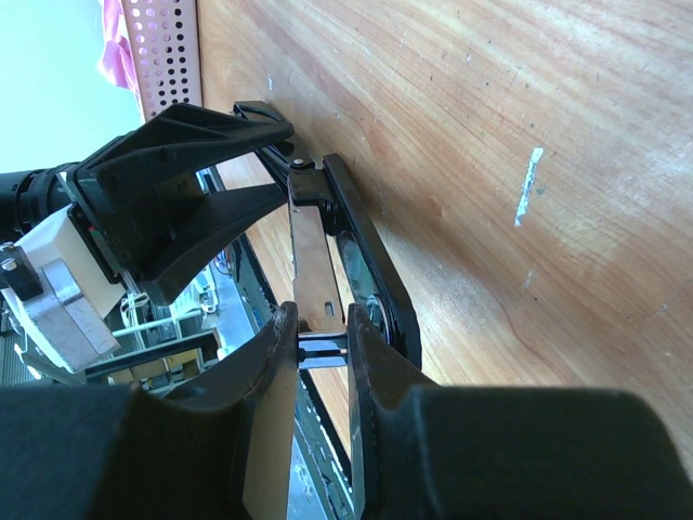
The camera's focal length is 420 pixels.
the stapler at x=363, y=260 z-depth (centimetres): 18.1
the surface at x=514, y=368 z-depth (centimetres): 15.2
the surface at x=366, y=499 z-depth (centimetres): 6.1
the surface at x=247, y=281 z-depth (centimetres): 57.7
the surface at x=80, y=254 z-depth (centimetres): 21.0
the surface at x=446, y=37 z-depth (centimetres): 14.7
